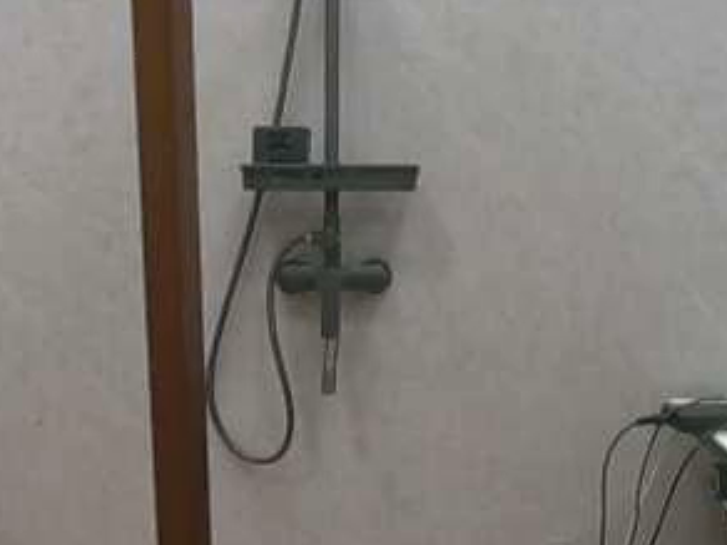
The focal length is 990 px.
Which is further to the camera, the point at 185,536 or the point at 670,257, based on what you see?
the point at 670,257

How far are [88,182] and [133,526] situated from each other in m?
0.62

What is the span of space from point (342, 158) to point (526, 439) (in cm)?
58.8

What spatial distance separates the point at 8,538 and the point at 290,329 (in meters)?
0.67

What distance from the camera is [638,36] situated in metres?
1.66

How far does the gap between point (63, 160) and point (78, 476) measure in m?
0.57

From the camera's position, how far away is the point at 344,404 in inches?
68.27

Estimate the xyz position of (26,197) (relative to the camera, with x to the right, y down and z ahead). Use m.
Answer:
(-0.586, -0.128, 1.717)

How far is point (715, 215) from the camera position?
168.5cm

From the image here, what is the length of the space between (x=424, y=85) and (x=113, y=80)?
0.53 meters

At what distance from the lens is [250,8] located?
1.68 meters

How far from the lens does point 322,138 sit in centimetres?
167.8

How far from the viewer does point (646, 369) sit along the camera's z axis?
171.2 cm

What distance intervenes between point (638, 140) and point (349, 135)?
48.2 cm

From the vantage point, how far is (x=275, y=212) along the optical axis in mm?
1694

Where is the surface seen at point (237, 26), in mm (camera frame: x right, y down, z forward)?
(-209, -406, 1680)

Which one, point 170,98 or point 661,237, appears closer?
point 170,98

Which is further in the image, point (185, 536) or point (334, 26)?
point (334, 26)

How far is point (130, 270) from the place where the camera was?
67.70 inches

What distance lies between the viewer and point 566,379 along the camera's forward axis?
171.8cm

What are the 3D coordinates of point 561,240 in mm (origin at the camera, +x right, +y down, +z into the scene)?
(337, -52, 1696)
